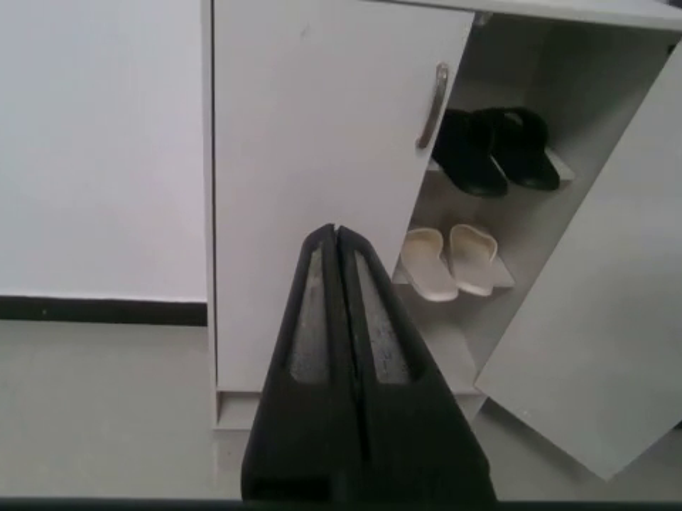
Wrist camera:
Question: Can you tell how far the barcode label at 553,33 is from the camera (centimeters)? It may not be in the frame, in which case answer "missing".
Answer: missing

Question: how far is it pixel 627,138 to pixel 522,166
(in centimeters)
Answer: 11.2 centimeters.

Question: Please compute the straight-line distance between the closed door at 314,156 and pixel 598,169. (in centimeters)
It may not be in the frame, in which case answer "missing".
Answer: 34.8 centimeters.

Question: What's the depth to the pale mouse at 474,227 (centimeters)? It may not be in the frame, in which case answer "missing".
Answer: missing

